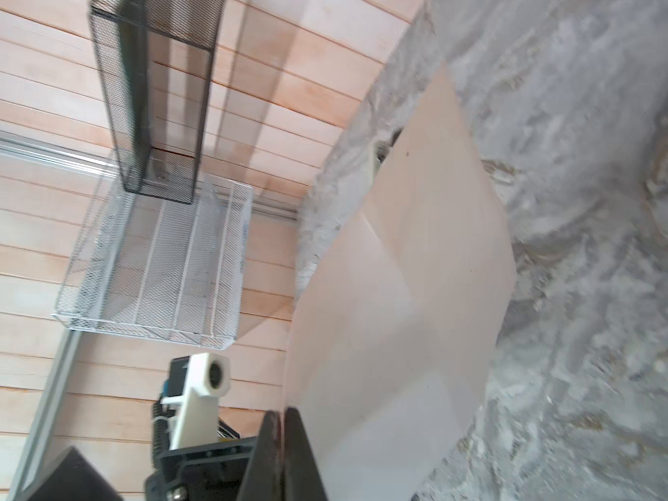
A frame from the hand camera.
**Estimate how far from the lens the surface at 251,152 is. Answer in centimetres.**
69.6 centimetres.

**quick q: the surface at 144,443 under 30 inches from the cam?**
Yep.

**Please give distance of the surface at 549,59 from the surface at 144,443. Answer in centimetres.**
75.4 centimetres.

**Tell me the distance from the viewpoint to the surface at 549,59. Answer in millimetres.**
271 millimetres.

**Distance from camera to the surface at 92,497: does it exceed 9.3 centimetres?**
Yep.

